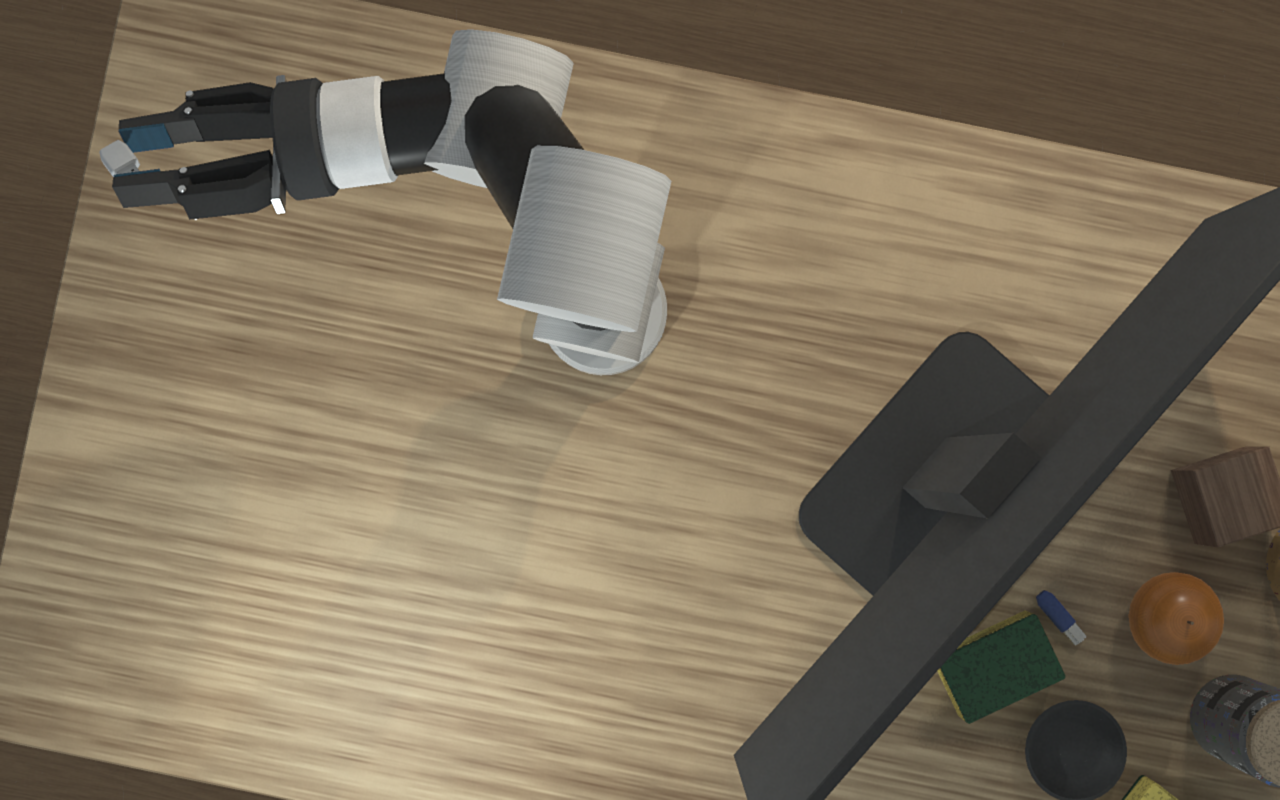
is the monitor near x=987, y=492 behind the cube near x=1230, y=495 depth-wise
[A] Yes [B] No
=> [B]
How distant is the plug near x=1060, y=616 from the bowl near x=1076, y=751?
[A] 0.03 m [B] 0.11 m [C] 0.06 m [D] 0.02 m
=> [B]
Between the cube near x=1230, y=495 and the spot at pixel x=603, y=139, how far is it?
[A] 0.27 m [B] 0.58 m [C] 1.25 m [D] 2.70 m
=> [B]
What depth does the camera see the bowl near x=1076, y=751 at?
[A] 3.19 m [B] 1.50 m
=> [B]
how far the monitor near x=987, y=492 from the spot at pixel x=498, y=231
[A] 0.23 m [B] 0.50 m [C] 0.10 m
=> [B]
